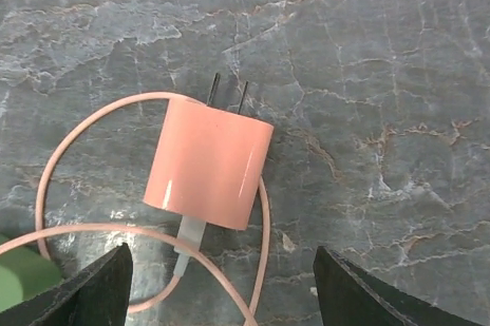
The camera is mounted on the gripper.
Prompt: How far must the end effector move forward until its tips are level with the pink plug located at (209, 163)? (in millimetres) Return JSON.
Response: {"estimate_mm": 30}

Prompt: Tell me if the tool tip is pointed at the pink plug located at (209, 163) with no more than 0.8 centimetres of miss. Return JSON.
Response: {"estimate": false}

